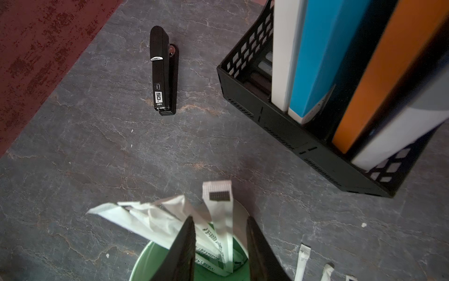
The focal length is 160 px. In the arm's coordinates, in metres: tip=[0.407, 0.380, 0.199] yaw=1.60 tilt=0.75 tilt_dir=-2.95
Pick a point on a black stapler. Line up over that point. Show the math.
Black stapler: at (164, 54)
Going straight down, the gripper lands at: (222, 227)
Error right in the image ≈ -0.127 m
Error up in the image ≈ 0.239 m
Image right, in the arm's axes = (cos(yaw), sin(yaw)) = (cos(1.60), sin(1.60)) = (-0.029, 1.000)
Image up, in the arm's axes = (-sin(yaw), cos(yaw)) = (-1.000, -0.029)
Move = error right × image right + error up × image up = -0.127 × (-0.029, 1.000) + 0.239 × (-1.000, -0.029) = (-0.235, -0.134) m
Goal = tip + move = (0.407, 0.380) + (-0.235, -0.134) = (0.172, 0.246) m
Length of the move = √((-0.235)² + (-0.134)²) = 0.271 m
Lined up before moving (within 0.02 m)? 0.271 ≥ 0.02, so no
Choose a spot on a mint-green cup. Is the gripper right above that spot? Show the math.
Mint-green cup: at (152, 256)
Going straight down, the gripper lands at: (222, 227)
Error right in the image ≈ -0.069 m
Error up in the image ≈ -0.035 m
Image right, in the arm's axes = (cos(yaw), sin(yaw)) = (cos(1.60), sin(1.60)) = (-0.029, 1.000)
Image up, in the arm's axes = (-sin(yaw), cos(yaw)) = (-1.000, -0.029)
Move = error right × image right + error up × image up = -0.069 × (-0.029, 1.000) + (-0.035) × (-1.000, -0.029) = (0.037, -0.068) m
Goal = tip + move = (0.407, 0.380) + (0.037, -0.068) = (0.444, 0.312) m
Length of the move = √(0.037² + (-0.068)²) = 0.077 m
Lined up (within 0.02 m)? 0.077 ≥ 0.02, so no
